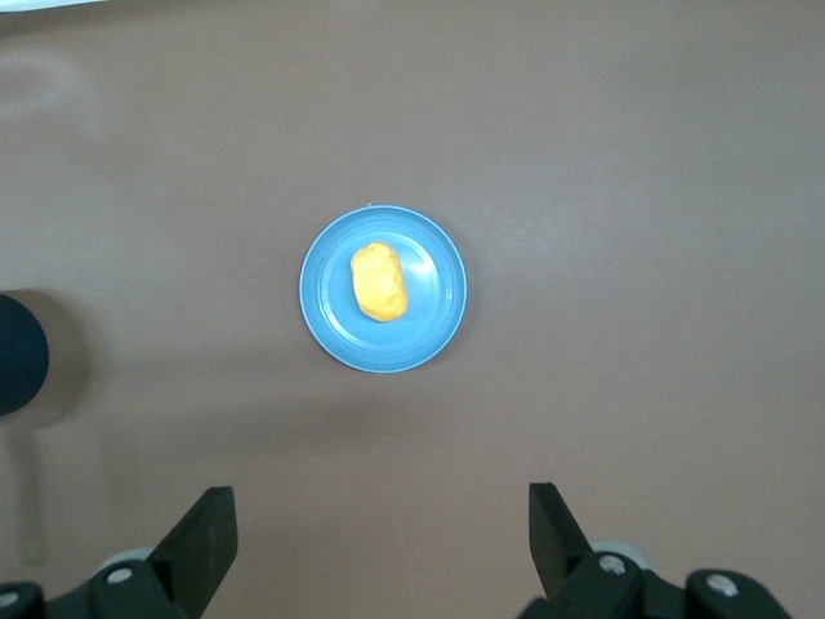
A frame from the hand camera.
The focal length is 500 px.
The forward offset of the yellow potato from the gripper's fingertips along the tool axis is 16 inches.
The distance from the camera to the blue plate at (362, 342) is 24 inches.
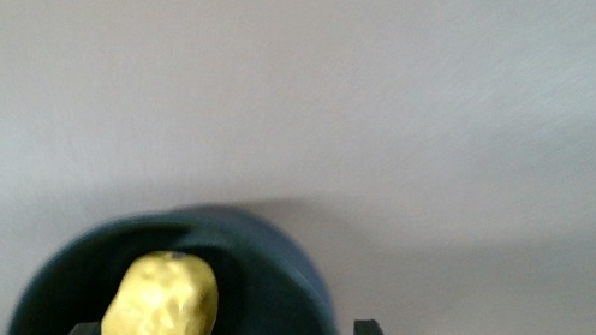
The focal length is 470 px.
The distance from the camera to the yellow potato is 9 inches.
